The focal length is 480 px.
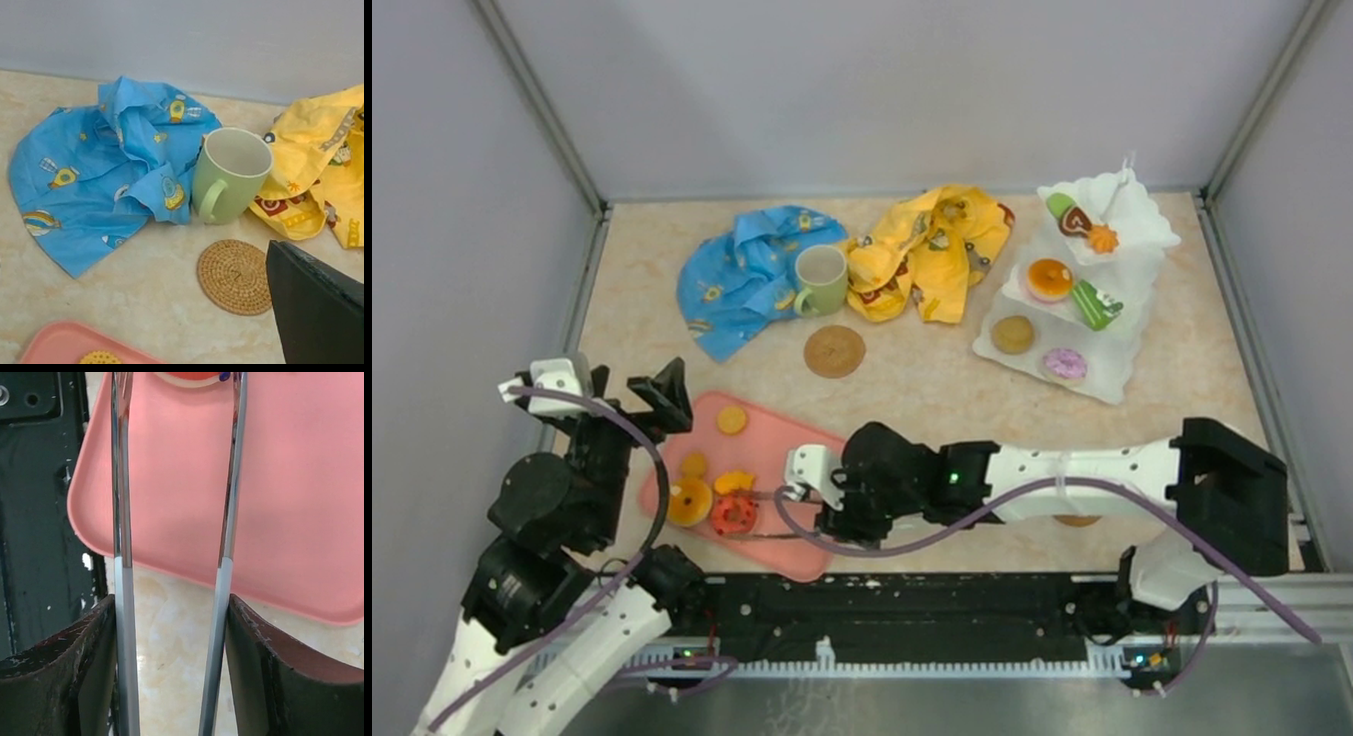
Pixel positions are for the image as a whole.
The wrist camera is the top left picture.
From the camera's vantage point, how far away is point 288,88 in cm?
82.4

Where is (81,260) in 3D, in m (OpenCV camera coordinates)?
(-0.112, 0.087, 0.514)

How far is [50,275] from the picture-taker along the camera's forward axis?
1.633 feet

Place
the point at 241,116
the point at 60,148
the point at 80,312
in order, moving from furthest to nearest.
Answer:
the point at 241,116
the point at 60,148
the point at 80,312

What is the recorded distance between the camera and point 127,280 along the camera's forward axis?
51.8cm

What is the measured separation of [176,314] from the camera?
50.4 cm

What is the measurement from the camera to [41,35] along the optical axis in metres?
0.714

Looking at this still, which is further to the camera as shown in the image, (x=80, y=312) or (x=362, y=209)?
(x=362, y=209)

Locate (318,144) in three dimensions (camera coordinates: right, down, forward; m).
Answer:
(0.175, -0.049, 0.638)

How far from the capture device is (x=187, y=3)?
0.701 metres

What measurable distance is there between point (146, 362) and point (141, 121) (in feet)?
0.922

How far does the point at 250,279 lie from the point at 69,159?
0.860 feet

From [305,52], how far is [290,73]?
0.041 meters

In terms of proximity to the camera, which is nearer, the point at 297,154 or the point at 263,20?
the point at 297,154

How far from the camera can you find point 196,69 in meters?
0.784

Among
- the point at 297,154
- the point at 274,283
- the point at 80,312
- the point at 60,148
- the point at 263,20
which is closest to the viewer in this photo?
the point at 274,283

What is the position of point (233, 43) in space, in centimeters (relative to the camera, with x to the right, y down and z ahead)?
(7.9, -21.6, 75.4)

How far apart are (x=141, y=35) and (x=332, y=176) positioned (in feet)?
1.162

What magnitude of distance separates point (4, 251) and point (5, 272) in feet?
0.091

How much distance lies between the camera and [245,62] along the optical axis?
783 mm

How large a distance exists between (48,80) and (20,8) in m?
0.113

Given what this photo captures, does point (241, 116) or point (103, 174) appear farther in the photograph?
point (241, 116)

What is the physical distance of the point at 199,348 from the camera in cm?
48.5
